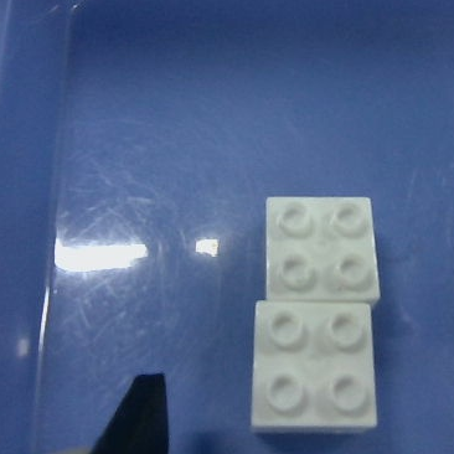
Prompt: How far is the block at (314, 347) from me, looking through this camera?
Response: 15.5 cm.

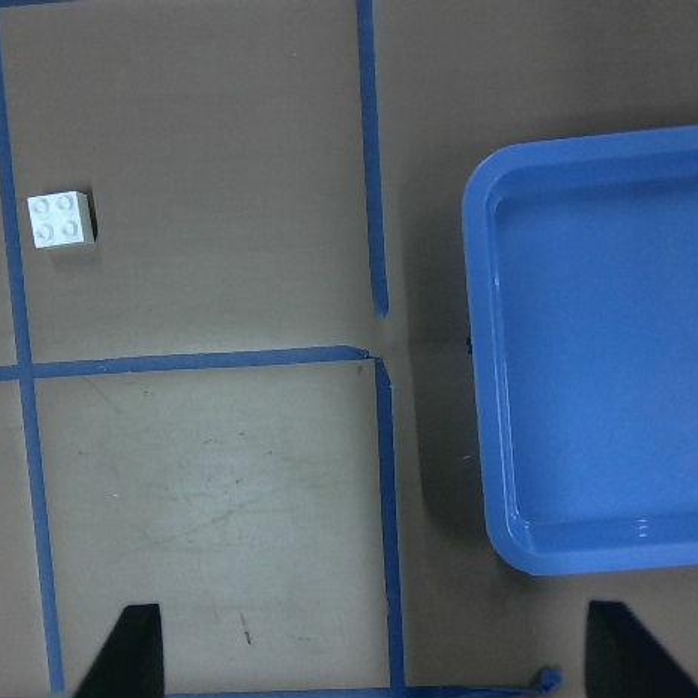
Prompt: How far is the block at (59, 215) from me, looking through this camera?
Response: 44.1 cm.

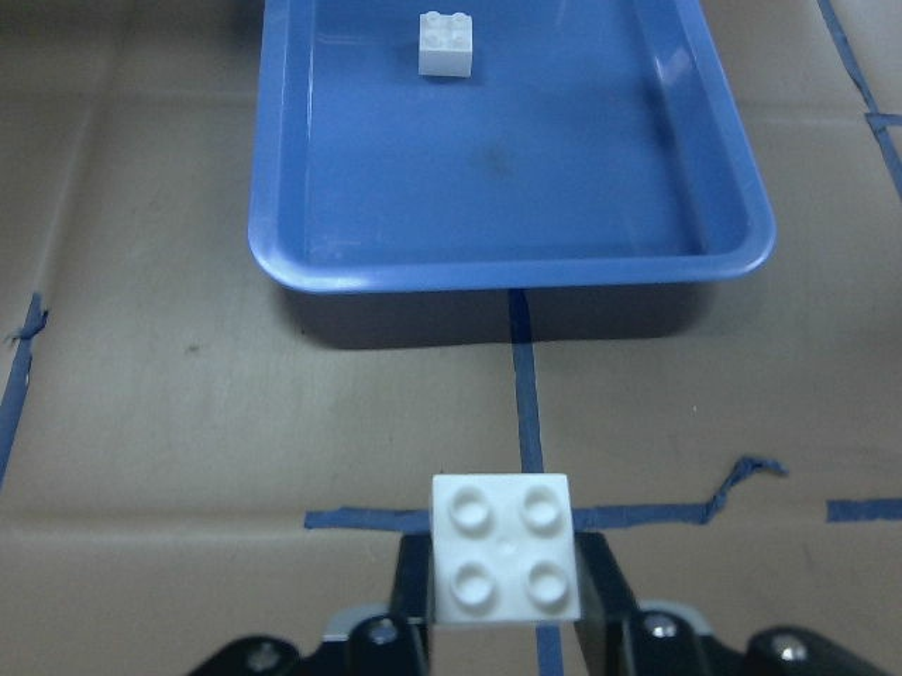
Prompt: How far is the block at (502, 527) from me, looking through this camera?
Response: 14.8 cm.

